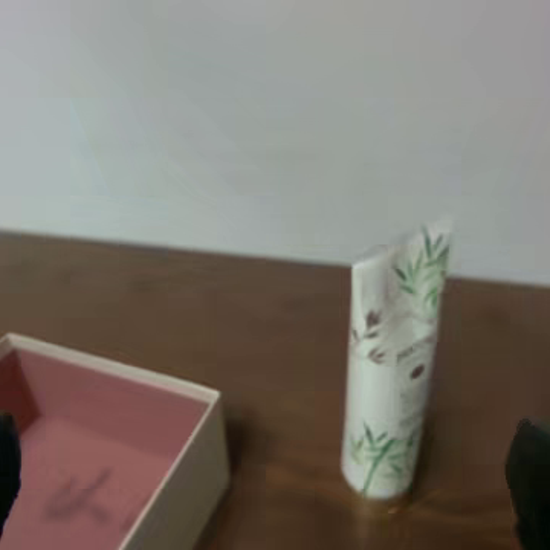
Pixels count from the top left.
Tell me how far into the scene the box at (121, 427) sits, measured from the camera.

15.3 inches

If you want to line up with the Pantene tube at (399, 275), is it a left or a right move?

right

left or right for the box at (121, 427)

left

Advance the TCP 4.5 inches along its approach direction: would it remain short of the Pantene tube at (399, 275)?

yes

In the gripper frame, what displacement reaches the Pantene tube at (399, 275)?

2.8 inches to the right, then 1.5 inches down, then 6.5 inches forward

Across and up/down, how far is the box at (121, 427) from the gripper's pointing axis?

4.4 inches to the left, then 7.9 inches down

